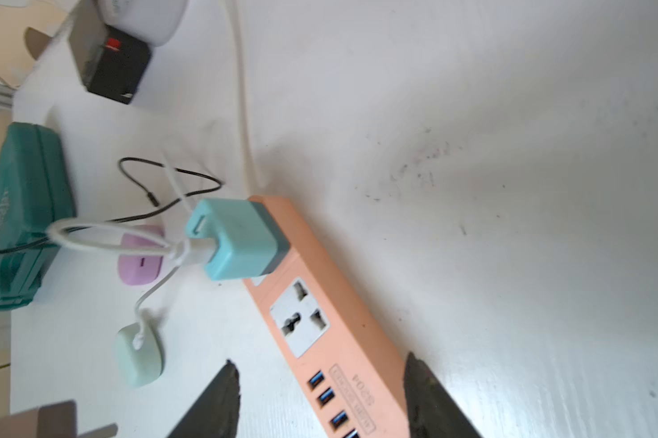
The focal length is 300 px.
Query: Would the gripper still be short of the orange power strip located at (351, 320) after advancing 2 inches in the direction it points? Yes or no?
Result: Yes.
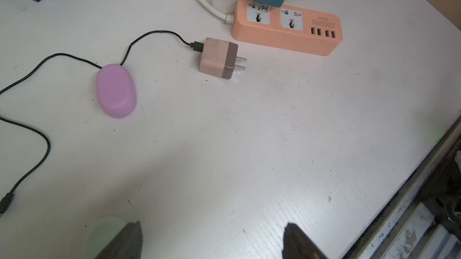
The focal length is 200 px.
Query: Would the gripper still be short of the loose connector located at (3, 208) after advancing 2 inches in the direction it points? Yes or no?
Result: Yes.
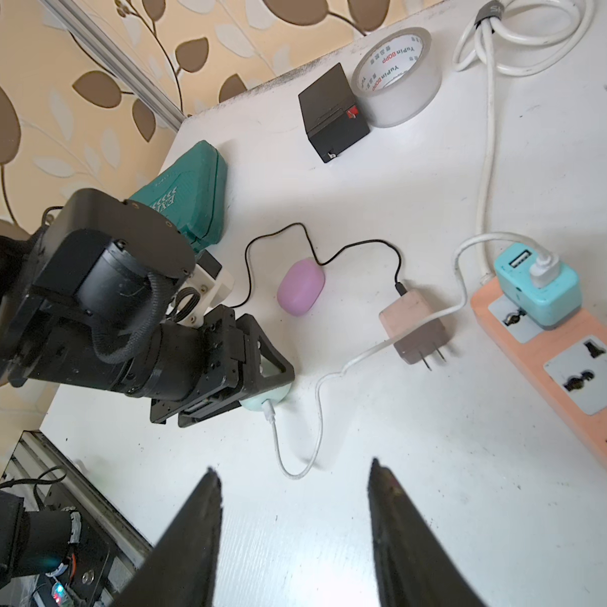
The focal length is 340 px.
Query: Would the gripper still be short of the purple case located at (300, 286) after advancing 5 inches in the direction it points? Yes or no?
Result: Yes.
